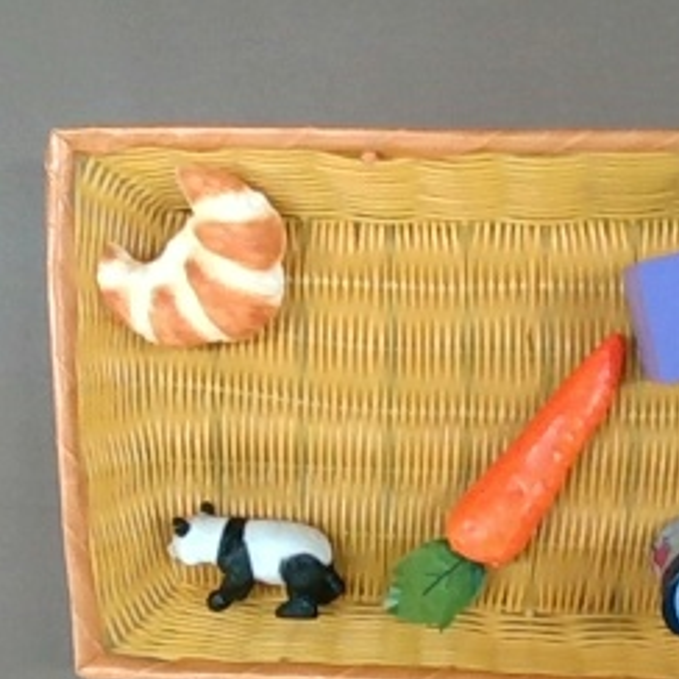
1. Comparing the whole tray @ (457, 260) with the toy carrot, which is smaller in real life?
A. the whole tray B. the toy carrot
B. the toy carrot
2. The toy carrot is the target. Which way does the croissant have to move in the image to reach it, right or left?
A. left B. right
B. right
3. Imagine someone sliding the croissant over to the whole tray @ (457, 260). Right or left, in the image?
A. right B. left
A. right
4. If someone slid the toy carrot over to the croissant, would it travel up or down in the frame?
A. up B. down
A. up
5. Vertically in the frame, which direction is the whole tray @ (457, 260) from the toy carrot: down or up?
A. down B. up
B. up
